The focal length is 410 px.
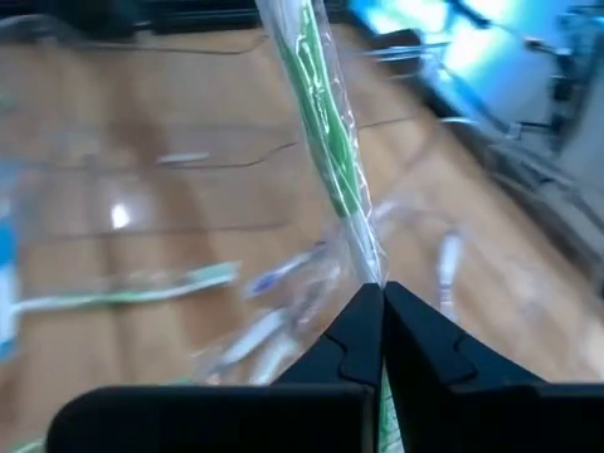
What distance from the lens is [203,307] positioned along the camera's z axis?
0.322 m

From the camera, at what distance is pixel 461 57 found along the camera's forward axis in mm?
2509

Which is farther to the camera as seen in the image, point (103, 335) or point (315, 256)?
point (315, 256)

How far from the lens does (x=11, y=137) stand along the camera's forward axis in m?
0.418

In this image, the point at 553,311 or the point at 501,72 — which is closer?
the point at 553,311

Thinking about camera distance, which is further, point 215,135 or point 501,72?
point 501,72

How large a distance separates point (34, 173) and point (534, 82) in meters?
2.766

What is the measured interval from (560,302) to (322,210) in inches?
9.38

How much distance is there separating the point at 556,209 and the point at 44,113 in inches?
21.46

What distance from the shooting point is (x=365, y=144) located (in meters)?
0.466

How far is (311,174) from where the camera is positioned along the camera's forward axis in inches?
16.79

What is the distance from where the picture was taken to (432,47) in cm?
60.9

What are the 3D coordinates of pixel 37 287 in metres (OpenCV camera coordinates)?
(-0.193, 0.045, 0.323)

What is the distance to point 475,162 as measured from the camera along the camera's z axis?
1.524 feet

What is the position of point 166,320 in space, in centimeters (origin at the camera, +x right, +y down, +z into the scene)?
(-9.8, 6.9, 31.4)

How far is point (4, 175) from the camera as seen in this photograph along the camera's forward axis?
38.7 cm

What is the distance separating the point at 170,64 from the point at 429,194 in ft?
1.166
